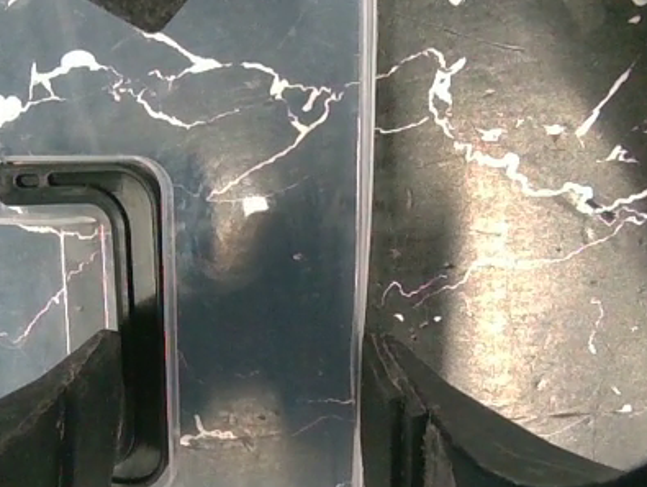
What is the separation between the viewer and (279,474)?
169 millimetres

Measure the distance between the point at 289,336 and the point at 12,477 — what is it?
96mm

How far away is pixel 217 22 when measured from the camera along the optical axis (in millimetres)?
155

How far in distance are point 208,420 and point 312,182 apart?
6.9 centimetres

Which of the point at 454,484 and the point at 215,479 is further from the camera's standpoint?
the point at 215,479

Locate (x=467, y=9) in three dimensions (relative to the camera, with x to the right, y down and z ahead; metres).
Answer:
(0.033, -0.053, 0.151)

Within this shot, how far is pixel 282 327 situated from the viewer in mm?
164

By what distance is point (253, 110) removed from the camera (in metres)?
0.157

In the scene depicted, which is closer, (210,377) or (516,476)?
(516,476)

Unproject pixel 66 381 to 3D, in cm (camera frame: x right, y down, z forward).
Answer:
(-4.3, 2.3, 10.3)

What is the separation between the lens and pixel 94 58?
0.521ft

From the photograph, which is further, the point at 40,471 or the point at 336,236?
the point at 336,236

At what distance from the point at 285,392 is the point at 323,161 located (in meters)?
0.060

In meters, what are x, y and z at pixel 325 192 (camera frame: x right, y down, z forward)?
(0.000, -0.012, 0.159)

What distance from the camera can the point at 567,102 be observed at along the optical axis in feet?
0.497

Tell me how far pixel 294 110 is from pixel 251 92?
11mm

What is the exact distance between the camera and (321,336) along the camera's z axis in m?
0.163

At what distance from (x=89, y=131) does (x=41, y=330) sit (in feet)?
0.181

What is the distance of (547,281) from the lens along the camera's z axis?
15.7 cm

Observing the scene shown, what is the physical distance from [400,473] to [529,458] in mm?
33

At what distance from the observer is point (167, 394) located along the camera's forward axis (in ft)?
0.553
